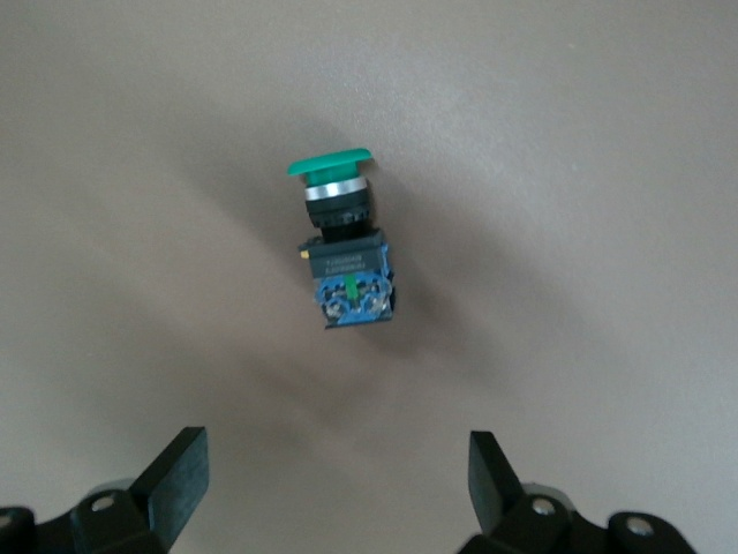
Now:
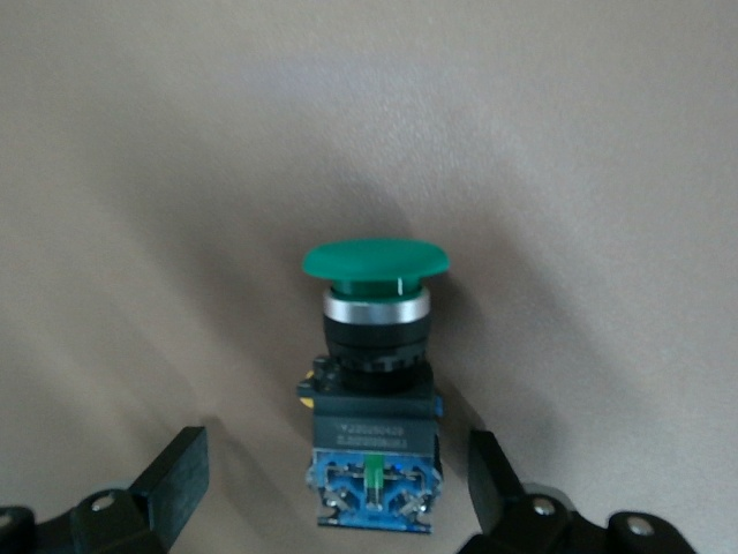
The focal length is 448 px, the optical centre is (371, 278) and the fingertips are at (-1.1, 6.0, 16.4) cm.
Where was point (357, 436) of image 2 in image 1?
[336, 266]
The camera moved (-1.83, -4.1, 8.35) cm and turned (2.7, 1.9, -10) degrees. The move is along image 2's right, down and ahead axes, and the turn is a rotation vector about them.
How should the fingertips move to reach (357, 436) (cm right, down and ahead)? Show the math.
Same point in image 1: (336, 266)
Lens distortion: small
Without the rotation = (336, 266) rotated by (-2.7, -1.9, 10) degrees = (322, 280)
Shift in y = 280 − 436 = -156 px
Pixels from centre = 280 − 278 = 2 px
Depth = (focal length × move down − pixels from centre × move ahead) / shift = (448 × (-4.1) − 2 × 8.35) / (-156) = (-1836.8 − 16.7) / (-156) = -1853.5 / (-156) = 11.9 cm
Right of the camera = (x − centre x) × depth / focal length = (357 − 371) × 11.9 / 448 = -0.4 cm
Down from the camera = (y − centre y) × depth / focal length = (436 − 278) × 11.9 / 448 = 4.2 cm
Offset = (right, down, depth) − fingertips = (-0.4, 4.2, 11.9) − (-1.1, 6.0, 16.4) = (0.7, -1.8, -4.5) cm
Between the fingers? no
